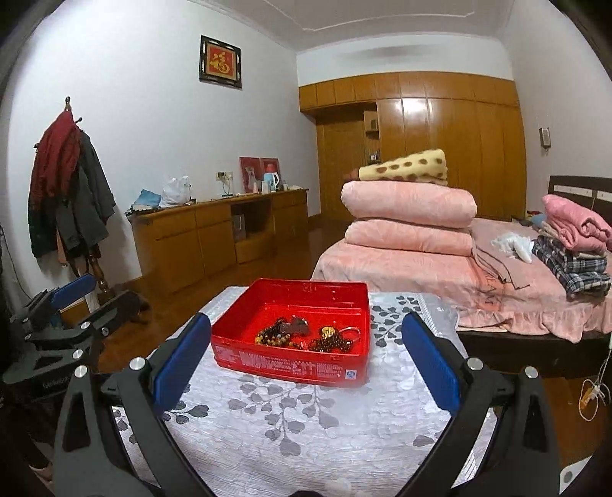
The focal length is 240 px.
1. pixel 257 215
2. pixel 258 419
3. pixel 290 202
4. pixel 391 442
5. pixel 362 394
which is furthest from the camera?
pixel 290 202

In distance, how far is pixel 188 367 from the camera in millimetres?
82

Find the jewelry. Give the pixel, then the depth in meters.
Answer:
(327, 343), 0.380 meters

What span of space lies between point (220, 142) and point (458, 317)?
2.593 metres

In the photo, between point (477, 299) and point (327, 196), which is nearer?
point (477, 299)

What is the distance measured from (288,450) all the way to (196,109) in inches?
103.46

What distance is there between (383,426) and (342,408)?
0.062m

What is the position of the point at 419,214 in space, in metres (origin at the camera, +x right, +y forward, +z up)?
(0.489, 0.934, 0.158)

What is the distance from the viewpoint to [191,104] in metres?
1.819

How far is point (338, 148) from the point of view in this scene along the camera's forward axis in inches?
152.64

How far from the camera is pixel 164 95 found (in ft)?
5.027

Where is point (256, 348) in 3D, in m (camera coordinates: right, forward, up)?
(-0.071, 0.304, -0.136)

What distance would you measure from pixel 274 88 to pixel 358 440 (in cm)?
376.5

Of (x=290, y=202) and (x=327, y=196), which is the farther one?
(x=327, y=196)

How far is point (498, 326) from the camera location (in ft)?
2.118

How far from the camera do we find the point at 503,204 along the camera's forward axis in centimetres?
237.8

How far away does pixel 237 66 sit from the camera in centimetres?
216.3

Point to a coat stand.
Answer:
(73, 184)

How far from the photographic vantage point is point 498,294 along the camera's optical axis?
64.6 cm
